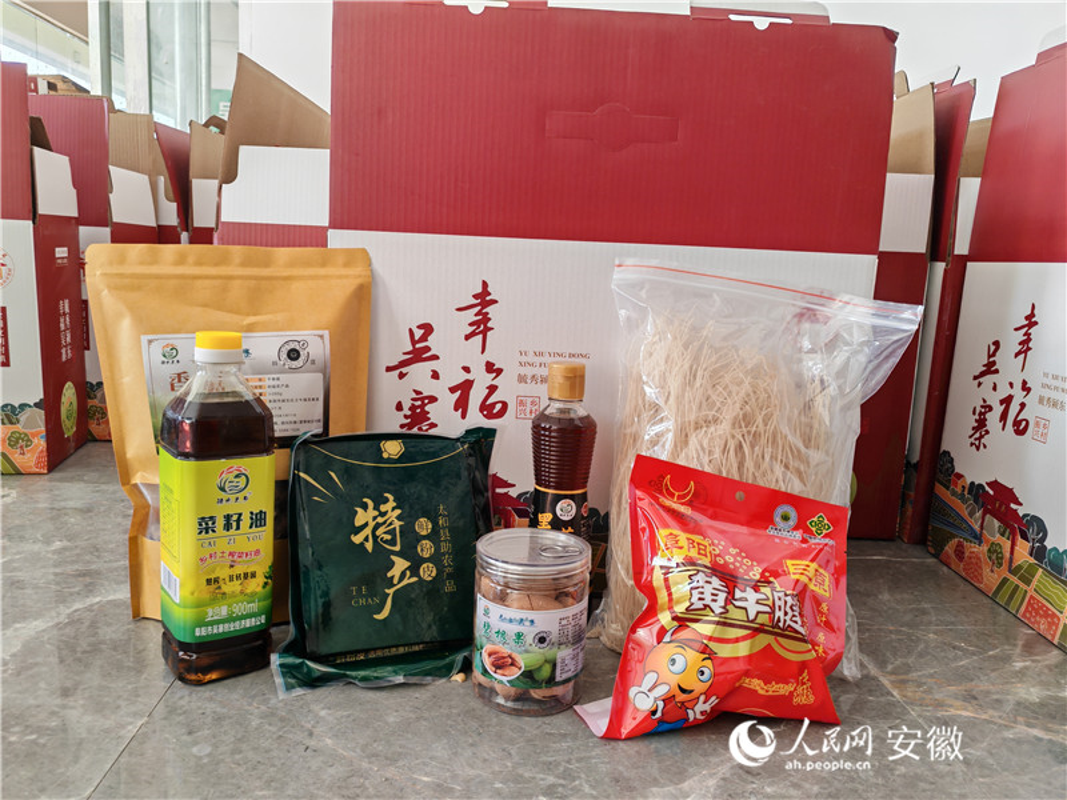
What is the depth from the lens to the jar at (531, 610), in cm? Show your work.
Opposite edges: (533, 528), (525, 715)
Physical span across the view ≈ 14.3 cm
Span in the image = sqrt((533 - 525)^2 + (715 - 528)^2) = 187 px
Focal length ≈ 830 px
Distance from the camera = focal length * physical span / span in the image = 830 * 14.3 / 187 = 63.5 cm
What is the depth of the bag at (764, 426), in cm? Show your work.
Opposite edges: (620, 264), (620, 650)
Physical span across the view ≈ 33.7 cm
Span in the image = 650 - 264 = 386 px
Distance from the camera = focal length * physical span / span in the image = 830 * 33.7 / 386 = 72.5 cm
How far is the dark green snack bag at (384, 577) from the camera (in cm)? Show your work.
Opposite edges: (382, 433), (382, 686)
Physical span across the view ≈ 20.2 cm
Span in the image = 686 - 433 = 253 px
Distance from the camera = focal length * physical span / span in the image = 830 * 20.2 / 253 = 66.3 cm
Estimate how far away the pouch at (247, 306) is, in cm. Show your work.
Opposite edges: (157, 245), (157, 619)
Physical span across the view ≈ 33.4 cm
Span in the image = 619 - 245 = 374 px
Distance from the camera = focal length * physical span / span in the image = 830 * 33.4 / 374 = 74.1 cm
